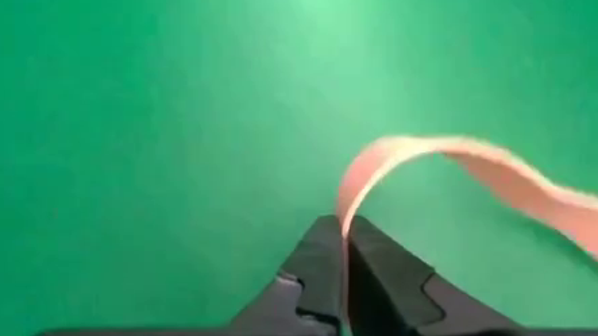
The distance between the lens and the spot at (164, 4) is 16.7 centimetres.
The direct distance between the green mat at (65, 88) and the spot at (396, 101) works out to 12.2 centimetres.
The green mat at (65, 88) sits 16.2 centimetres from the camera.
